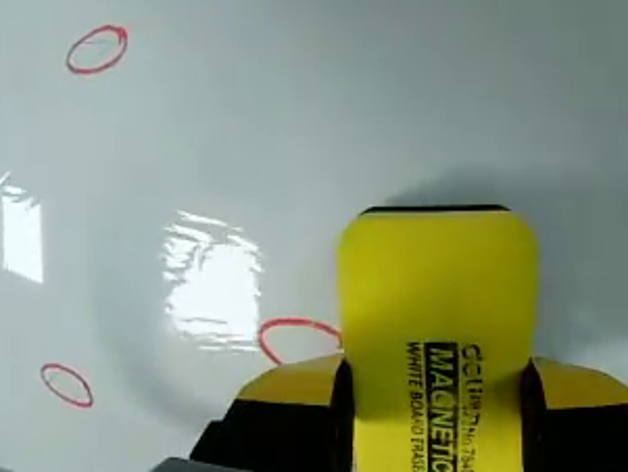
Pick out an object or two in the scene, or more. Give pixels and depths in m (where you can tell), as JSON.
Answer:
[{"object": "ring", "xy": [297, 335]}, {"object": "eraser", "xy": [432, 291], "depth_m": 0.094}]

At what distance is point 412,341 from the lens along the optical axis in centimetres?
9.7

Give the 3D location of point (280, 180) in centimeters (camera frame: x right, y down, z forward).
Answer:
(-1.1, -1.8, 14.7)

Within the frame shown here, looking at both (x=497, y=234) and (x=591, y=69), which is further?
(x=591, y=69)

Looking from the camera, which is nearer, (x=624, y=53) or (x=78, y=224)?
(x=624, y=53)

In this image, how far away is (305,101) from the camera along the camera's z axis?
14.1 cm

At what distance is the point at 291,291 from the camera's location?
15.0cm

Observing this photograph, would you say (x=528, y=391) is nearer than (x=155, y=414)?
Yes

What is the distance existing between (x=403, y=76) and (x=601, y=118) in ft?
0.22

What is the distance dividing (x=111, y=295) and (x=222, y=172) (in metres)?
0.08

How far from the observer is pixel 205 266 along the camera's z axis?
160 mm

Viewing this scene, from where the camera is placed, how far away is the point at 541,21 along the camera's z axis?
115 mm

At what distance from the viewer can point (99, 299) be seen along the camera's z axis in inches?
7.11

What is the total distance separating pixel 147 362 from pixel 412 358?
126 mm

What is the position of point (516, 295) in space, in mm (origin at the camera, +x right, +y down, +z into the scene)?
(44, 14, 89)

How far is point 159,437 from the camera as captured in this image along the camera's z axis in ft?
0.59

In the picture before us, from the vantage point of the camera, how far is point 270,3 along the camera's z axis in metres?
0.14

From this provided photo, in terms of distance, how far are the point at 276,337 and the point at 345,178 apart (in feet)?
0.20
